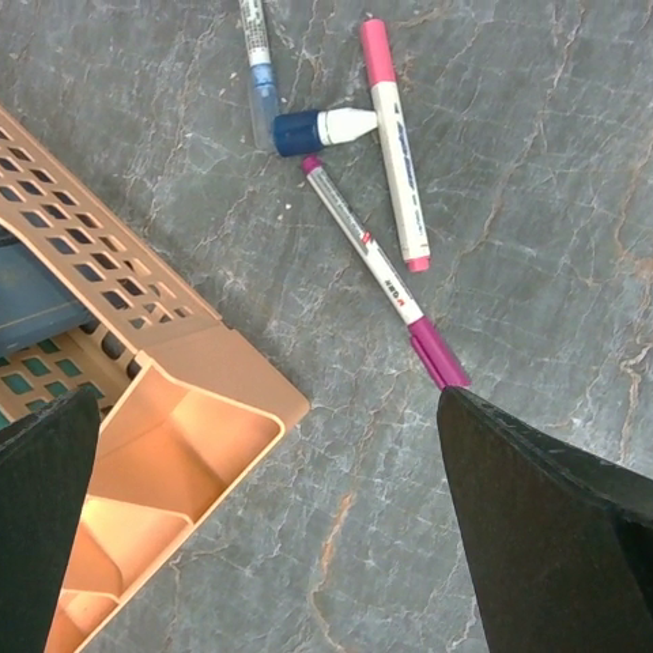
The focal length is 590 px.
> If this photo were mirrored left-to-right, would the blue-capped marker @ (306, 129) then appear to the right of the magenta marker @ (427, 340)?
yes
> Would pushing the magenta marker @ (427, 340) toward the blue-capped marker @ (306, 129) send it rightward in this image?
no
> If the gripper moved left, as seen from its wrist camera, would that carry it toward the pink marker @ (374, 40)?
no
